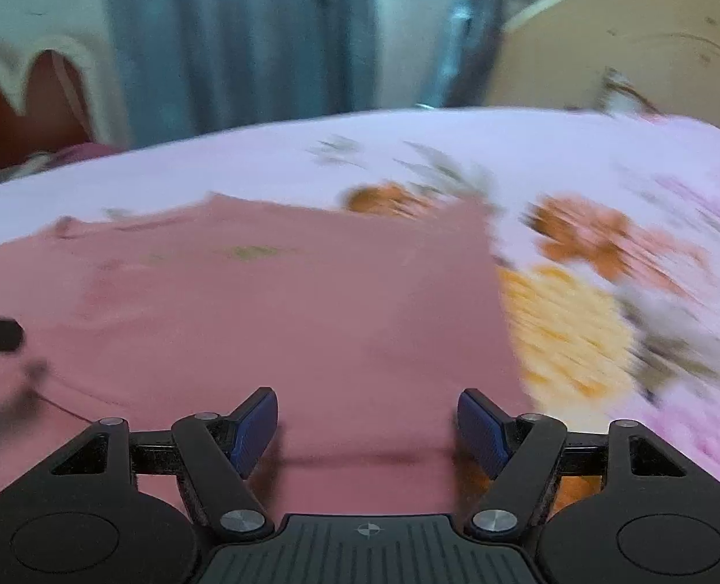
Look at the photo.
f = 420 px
> Estimate the true distance between the spot at (701, 351) and the spot at (389, 378).
7.9 inches
> For my depth test, please say which of the spot at (701, 351) and the spot at (473, 60) is the farther object.
the spot at (473, 60)
> how far apart the spot at (353, 106) and the spot at (696, 434)
47.3 inches
> From this vantage point, how far off is the spot at (696, 434)?
6.6 inches
> Where along the depth axis is the spot at (389, 378), counting from the camera?
8.2 inches
> Of the spot at (353, 106) and the spot at (394, 432), which lies nearer to the camera?
the spot at (394, 432)
> I'd like the distance from the camera to the spot at (68, 154).
47.5 inches
